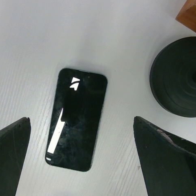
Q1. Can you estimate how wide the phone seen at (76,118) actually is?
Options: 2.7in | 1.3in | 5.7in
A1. 2.7in

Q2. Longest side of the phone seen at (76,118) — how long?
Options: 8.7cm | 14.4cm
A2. 14.4cm

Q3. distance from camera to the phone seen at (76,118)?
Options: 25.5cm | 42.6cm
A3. 25.5cm

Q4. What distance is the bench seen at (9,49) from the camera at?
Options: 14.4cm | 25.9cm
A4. 25.9cm

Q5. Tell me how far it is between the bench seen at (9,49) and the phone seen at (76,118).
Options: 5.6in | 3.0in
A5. 5.6in

